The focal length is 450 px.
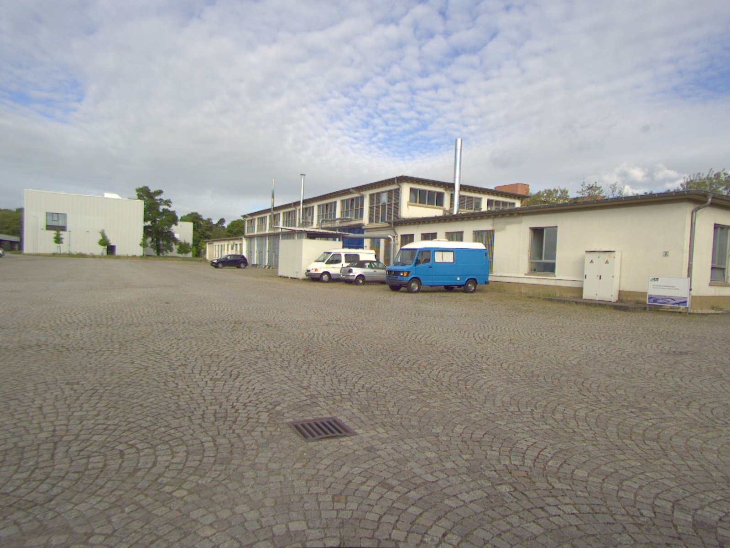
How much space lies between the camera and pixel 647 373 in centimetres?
674

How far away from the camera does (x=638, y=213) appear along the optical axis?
1844 centimetres

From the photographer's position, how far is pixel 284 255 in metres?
32.4

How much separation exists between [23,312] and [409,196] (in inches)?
1096

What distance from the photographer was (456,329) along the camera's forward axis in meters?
9.87

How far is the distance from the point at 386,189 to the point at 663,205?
2003 centimetres

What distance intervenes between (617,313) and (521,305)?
2.83m

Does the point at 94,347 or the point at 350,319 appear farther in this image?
the point at 350,319

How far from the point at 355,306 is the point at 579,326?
586cm

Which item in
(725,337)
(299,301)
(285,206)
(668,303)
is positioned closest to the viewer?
(725,337)

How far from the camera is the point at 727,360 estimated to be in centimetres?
793

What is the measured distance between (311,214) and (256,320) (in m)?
37.2

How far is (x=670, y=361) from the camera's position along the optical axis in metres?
7.61

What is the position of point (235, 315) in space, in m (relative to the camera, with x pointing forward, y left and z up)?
(10.18, 2.97, -0.91)

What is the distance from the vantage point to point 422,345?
8.26m

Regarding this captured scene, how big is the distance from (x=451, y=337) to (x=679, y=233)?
13142 mm

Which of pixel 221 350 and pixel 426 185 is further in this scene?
pixel 426 185

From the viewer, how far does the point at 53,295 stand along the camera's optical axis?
12.0 meters

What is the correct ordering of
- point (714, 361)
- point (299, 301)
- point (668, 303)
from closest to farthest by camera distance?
1. point (714, 361)
2. point (299, 301)
3. point (668, 303)

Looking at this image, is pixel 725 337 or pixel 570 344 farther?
pixel 725 337

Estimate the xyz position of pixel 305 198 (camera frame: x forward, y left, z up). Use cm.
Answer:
(4752, 634, 769)

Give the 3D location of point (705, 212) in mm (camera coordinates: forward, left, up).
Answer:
(18125, -13279, 2296)

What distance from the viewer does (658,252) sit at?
58.5 feet
